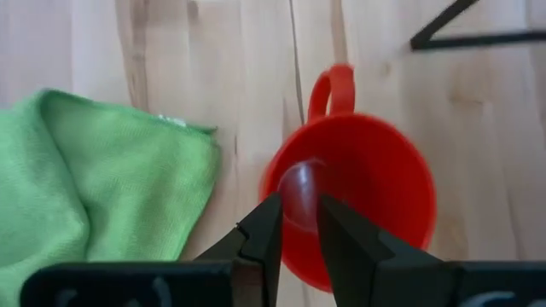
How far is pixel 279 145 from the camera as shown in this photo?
22.1cm

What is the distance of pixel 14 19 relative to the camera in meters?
0.208

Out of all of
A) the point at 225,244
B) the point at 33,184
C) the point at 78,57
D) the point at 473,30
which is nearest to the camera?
the point at 225,244

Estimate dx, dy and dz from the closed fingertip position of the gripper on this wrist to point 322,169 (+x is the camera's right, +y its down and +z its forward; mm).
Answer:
(23, -10, 85)

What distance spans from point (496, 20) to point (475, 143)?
12.2cm

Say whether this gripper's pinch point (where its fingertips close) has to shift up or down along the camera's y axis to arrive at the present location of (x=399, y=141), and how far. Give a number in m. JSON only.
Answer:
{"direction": "up", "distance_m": 0.026}

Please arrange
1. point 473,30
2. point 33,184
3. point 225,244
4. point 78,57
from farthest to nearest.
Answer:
point 473,30 > point 78,57 > point 33,184 > point 225,244

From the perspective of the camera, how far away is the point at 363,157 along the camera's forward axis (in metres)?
0.170

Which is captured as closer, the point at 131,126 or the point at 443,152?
the point at 131,126

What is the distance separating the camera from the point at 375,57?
23.8 centimetres

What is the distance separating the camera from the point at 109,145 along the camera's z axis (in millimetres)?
189

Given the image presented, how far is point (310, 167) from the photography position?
0.195 meters

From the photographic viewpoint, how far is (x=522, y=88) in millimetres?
252

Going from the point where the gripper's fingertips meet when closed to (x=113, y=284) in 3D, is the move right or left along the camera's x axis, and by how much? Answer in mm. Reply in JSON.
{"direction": "left", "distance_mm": 31}

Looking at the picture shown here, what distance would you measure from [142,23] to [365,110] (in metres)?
0.195

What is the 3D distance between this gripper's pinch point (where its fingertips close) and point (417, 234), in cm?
7.2

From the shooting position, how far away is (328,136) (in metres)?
0.160

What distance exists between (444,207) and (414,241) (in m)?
0.117

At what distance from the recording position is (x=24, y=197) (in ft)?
0.566

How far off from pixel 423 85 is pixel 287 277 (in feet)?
0.652

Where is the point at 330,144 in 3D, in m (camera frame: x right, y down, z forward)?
(0.034, -0.007, 0.171)

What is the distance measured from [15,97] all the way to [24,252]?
11.3cm

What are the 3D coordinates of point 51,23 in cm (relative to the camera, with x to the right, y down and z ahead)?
(-17.3, -10.3, 21.1)

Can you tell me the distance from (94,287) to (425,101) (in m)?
0.264

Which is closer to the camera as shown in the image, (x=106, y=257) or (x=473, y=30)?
(x=106, y=257)

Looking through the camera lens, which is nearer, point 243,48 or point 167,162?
point 167,162

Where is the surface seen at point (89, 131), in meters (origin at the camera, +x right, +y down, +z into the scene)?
(-0.128, -0.017, 0.188)
